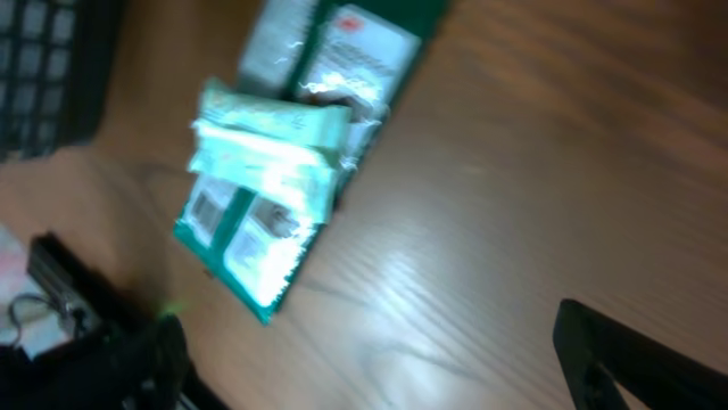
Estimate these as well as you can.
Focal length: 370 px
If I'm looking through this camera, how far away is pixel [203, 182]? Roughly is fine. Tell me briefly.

34 cm.

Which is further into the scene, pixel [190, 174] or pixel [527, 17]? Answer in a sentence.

Pixel [190, 174] sits farther back.

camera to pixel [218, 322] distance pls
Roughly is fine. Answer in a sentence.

Pixel [218, 322] sits about 37 cm away.

